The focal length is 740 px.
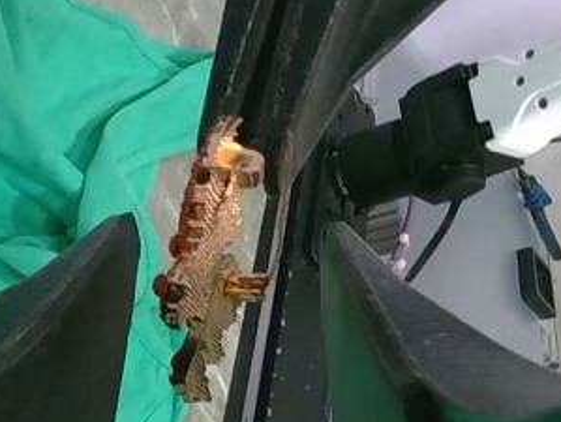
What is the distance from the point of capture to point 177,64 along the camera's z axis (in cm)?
47.0

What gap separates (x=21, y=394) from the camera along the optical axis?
0.257ft

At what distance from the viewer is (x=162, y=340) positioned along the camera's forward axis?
1.314 ft

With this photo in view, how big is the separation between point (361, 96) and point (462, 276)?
233 millimetres

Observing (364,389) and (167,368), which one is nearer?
(364,389)

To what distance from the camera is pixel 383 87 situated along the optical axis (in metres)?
0.758

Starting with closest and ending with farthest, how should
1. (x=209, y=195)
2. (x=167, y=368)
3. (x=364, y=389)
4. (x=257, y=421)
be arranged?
(x=364, y=389) < (x=209, y=195) < (x=167, y=368) < (x=257, y=421)

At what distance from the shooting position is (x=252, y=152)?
0.401 feet

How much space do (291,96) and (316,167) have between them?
1.545ft

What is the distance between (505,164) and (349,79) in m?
0.415

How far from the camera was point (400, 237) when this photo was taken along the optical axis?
0.676 meters

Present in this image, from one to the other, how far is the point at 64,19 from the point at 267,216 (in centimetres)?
20.4

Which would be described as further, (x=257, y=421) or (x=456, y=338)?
(x=257, y=421)

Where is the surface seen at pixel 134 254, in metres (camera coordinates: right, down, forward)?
(-0.028, 0.008, 0.141)

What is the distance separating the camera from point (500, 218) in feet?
3.121

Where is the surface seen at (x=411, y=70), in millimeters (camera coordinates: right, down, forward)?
(150, -162, 837)

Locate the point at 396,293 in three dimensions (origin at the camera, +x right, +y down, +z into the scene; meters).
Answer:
(0.016, 0.011, 0.104)

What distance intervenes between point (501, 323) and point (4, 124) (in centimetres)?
67.3

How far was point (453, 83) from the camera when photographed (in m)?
0.528

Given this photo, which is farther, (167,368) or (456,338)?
(167,368)

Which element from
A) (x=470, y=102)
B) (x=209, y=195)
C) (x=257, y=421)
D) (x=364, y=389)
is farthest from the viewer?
(x=470, y=102)

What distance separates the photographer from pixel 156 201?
0.437 metres
